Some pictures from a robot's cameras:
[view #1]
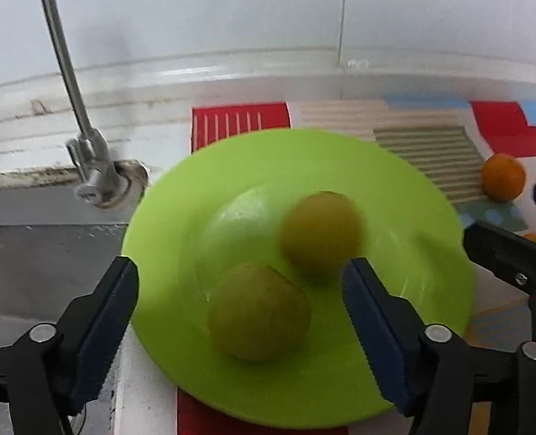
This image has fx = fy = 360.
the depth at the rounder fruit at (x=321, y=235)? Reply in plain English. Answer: Its depth is about 18.9 centimeters.
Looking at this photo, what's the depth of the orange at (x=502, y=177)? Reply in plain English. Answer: The camera is 24.5 centimeters from the orange at (x=502, y=177).
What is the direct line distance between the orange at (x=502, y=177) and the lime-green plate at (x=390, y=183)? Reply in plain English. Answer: Roughly 10.1 centimeters in a straight line.
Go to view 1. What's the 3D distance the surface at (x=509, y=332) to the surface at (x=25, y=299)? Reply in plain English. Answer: My estimate is 33.8 centimeters.
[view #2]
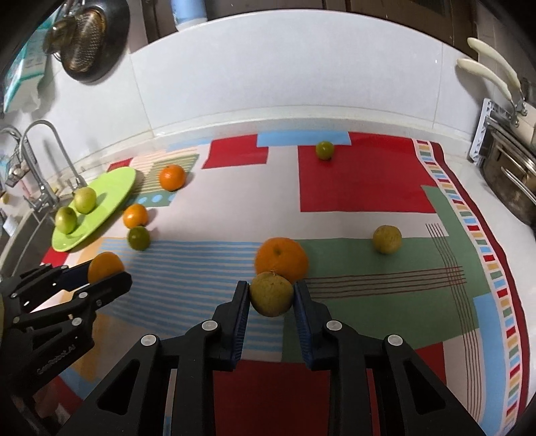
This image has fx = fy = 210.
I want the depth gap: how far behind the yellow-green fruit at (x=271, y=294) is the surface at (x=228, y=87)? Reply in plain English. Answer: By about 19.0 centimeters.
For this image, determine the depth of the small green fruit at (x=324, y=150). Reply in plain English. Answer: 27.3 centimeters or so.
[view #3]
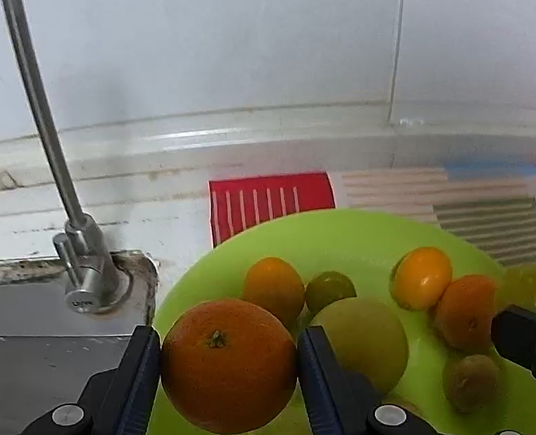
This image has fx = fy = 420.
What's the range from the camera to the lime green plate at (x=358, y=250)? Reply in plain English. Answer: It's about 25.2 centimeters away.
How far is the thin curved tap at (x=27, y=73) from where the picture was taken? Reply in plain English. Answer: It's about 16.1 centimeters away.
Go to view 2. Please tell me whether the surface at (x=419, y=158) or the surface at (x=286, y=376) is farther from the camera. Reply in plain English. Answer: The surface at (x=419, y=158) lies farther out.
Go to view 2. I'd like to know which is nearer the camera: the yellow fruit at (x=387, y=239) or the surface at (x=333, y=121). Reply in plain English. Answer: That's the yellow fruit at (x=387, y=239).
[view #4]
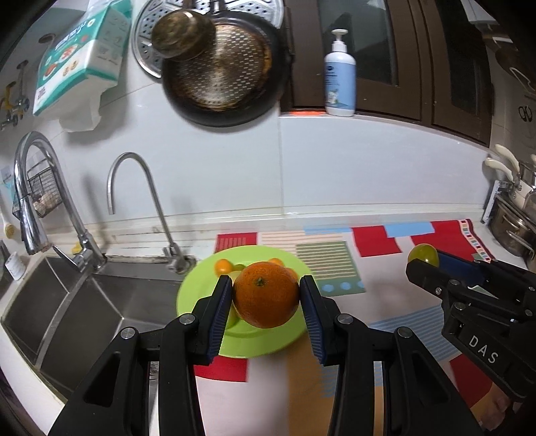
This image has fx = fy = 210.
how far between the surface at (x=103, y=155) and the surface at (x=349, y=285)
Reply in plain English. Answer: My estimate is 58.7 centimeters.
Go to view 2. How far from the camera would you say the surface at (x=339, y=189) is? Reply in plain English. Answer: The surface at (x=339, y=189) sits about 23.8 centimeters away.
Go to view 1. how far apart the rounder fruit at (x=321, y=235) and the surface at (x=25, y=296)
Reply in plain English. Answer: Straight line: 21.9 centimeters.
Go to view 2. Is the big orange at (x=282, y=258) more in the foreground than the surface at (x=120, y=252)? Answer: Yes.
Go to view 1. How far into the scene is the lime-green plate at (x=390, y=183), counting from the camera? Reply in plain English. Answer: Close to 25.3 centimeters.
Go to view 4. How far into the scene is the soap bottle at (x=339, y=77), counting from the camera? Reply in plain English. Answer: 28.4 centimeters or so.
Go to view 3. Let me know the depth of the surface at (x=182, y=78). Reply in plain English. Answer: The surface at (x=182, y=78) sits about 27.5 centimeters away.
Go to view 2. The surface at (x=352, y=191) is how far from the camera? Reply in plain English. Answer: About 23.2 centimeters.
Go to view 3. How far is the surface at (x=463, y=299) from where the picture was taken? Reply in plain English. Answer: Maybe 19.2 centimeters.
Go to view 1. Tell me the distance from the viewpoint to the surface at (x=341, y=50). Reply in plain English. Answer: It's 30.9 centimeters away.
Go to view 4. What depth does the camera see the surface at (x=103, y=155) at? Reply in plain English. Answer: Depth: 35.0 centimeters.
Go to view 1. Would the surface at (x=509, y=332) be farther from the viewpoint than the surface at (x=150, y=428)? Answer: Yes.
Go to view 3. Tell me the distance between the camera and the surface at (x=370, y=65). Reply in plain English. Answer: The surface at (x=370, y=65) sits about 28.5 centimeters away.
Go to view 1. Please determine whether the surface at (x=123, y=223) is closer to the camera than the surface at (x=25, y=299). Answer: No.
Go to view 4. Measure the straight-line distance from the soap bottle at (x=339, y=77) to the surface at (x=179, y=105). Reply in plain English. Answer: It comes to 29.0 centimeters.
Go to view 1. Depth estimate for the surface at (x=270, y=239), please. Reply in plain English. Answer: Somewhere near 23.1 centimeters.
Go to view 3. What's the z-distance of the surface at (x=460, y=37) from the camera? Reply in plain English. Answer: 27.5 centimeters, roughly.
